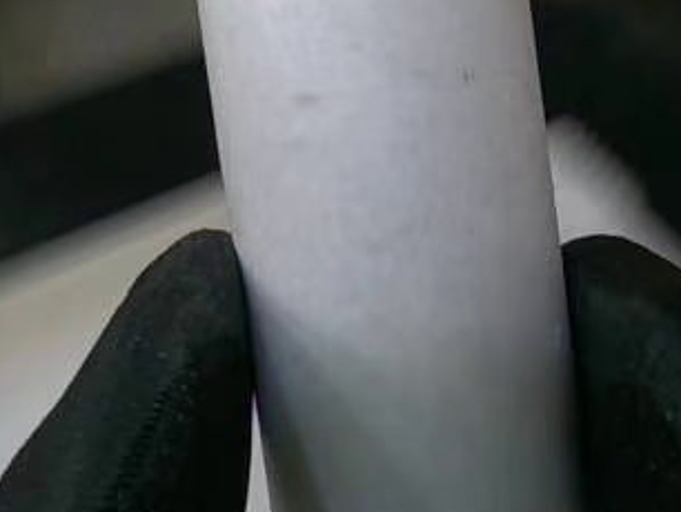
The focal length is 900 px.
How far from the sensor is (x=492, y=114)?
8.0 centimetres

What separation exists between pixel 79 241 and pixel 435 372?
20.0 cm

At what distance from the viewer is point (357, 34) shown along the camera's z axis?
0.251 feet

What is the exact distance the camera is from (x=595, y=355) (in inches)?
3.26

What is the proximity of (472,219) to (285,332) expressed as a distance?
0.020 m

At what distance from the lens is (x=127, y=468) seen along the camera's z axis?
65mm

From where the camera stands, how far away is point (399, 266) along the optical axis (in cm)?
7.8

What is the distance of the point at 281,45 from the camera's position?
79 mm

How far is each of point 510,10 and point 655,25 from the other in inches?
16.51

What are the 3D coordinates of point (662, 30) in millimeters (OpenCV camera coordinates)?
(167, -118, 460)

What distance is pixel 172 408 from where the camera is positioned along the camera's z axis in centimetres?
7.1

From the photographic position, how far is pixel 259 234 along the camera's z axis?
0.083 metres

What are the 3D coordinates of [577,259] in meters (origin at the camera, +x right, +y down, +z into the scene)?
(0.023, 0.000, 0.089)

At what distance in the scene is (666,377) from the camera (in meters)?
0.071

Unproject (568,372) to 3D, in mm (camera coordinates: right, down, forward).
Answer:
(21, 11, 86)

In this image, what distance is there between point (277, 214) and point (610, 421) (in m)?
0.034

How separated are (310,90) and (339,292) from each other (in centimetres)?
1.8
